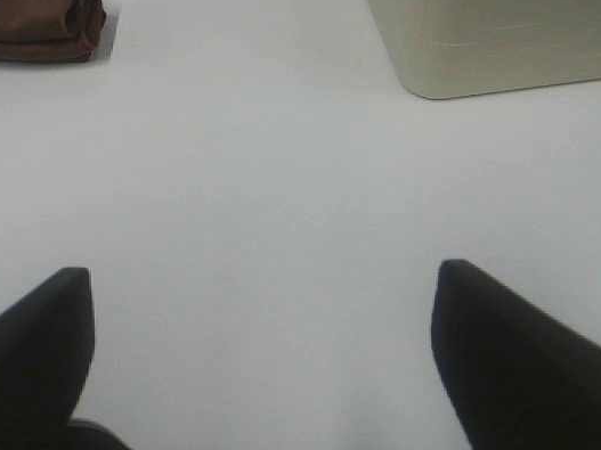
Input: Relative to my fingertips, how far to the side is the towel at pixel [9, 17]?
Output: Centering the tool tip on the towel calls for a sideways translation of 7.9 inches to the left.
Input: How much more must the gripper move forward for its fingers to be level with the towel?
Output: The forward distance from the fingertips along the gripper's pointing direction to the towel is 15.6 inches.
